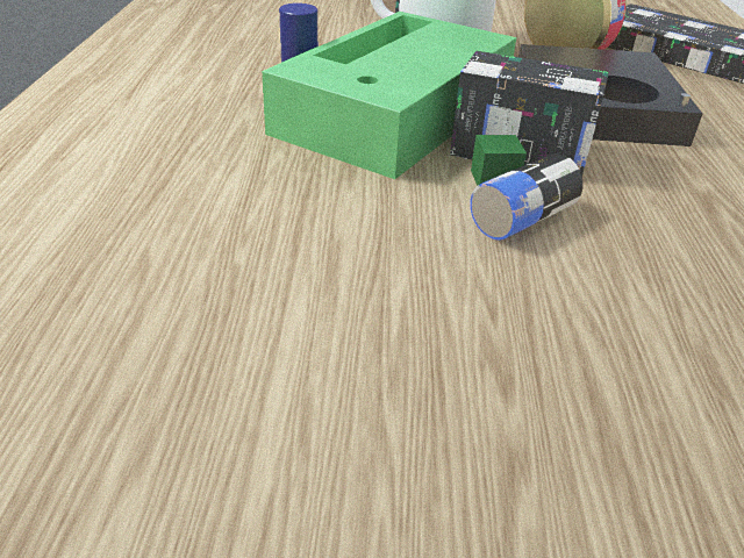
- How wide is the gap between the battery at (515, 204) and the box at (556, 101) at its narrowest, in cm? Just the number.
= 3
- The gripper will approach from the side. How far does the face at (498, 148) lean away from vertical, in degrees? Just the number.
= 88
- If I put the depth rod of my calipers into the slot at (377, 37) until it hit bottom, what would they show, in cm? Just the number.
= 2
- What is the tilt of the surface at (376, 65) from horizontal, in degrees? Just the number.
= 0
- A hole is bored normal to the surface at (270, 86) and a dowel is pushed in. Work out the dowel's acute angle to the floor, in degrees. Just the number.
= 0
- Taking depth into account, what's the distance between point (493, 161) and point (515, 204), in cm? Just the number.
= 6
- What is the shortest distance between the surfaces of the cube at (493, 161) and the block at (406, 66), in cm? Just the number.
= 3
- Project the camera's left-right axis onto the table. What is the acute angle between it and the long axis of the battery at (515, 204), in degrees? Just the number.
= 40
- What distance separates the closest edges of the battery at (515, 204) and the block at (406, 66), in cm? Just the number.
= 6
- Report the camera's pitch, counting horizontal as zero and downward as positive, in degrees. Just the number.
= 37
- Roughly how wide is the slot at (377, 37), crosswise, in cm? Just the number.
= 3
